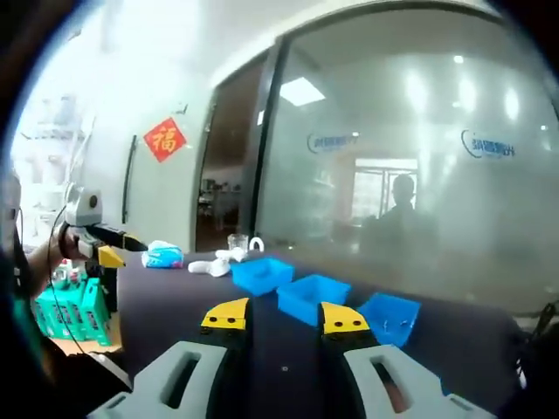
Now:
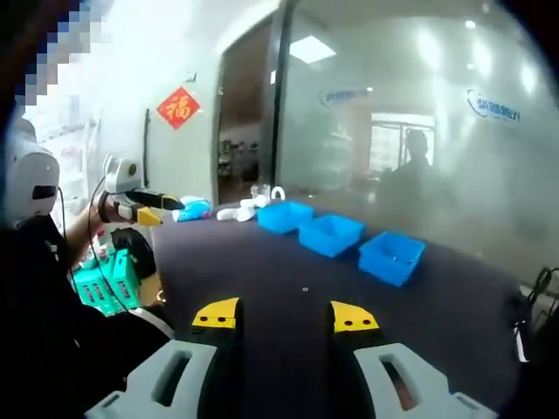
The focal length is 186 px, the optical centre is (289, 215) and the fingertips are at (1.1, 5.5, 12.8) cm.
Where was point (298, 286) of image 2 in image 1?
[278, 365]
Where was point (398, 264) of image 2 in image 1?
[393, 331]
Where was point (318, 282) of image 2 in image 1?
[299, 358]
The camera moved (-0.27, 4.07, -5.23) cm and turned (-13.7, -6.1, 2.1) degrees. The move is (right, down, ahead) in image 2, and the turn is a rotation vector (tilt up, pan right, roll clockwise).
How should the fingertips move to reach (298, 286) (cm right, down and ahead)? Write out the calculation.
Same point in image 1: (278, 365)
Lens distortion: too large to triangulate
Depth by eye ≈ 31.4 cm
Right of the camera ≈ 1.7 cm
Down from the camera ≈ 12.8 cm
From the fingertips = (right, down, depth) - fingertips = (1.7, 12.8, 31.4) - (1.1, 5.5, 12.8) = (0.6, 7.3, 18.6) cm
Between the fingers? no
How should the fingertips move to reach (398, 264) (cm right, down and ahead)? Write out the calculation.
Same point in image 1: (393, 331)
Lens distortion: too large to triangulate
Depth by eye ≈ 30.1 cm
Right of the camera ≈ 20.9 cm
Down from the camera ≈ 9.5 cm
From the fingertips = (right, down, depth) - fingertips = (20.9, 9.5, 30.1) - (1.1, 5.5, 12.8) = (19.8, 4.0, 17.3) cm
Between the fingers? no
